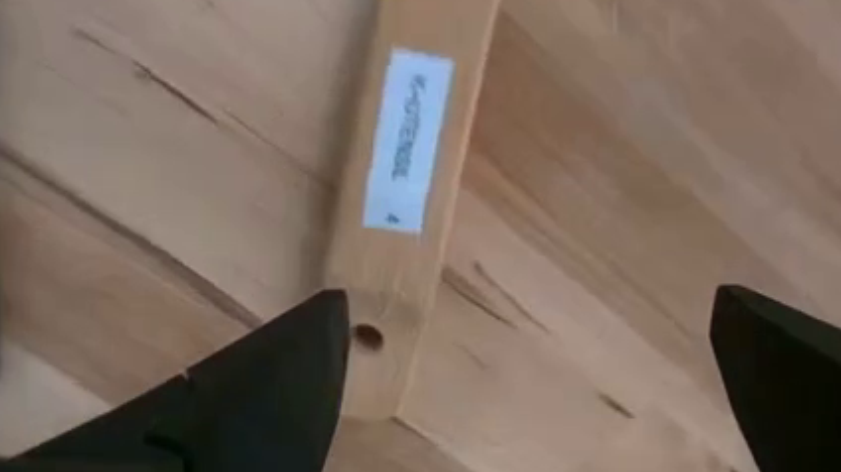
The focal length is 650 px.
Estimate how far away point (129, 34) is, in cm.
13.3
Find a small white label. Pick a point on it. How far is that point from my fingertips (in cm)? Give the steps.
Where the fingertips would meet: pixel (543, 308), depth ~ 10.9 cm
Small white label: pixel (421, 72), depth ~ 12.9 cm
Ahead = object depth - fingertip depth = 12.9 - 10.9 = 2.0 cm
Right of the fingertips ~ -2.2 cm
Down from the fingertips ~ -4.4 cm
Straight-line distance = sqrt(ahead**2 + right**2 + down**2) = sqrt(2.0**2 + (-2.2)**2 + (-4.4)**2) = 5.3 cm
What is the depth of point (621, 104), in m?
0.14
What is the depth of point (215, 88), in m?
0.14
